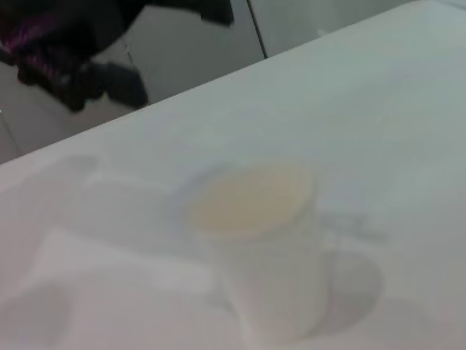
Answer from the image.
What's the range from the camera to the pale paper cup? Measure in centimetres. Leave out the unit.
39
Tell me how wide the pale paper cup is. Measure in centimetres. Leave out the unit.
6
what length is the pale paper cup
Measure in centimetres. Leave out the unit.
10
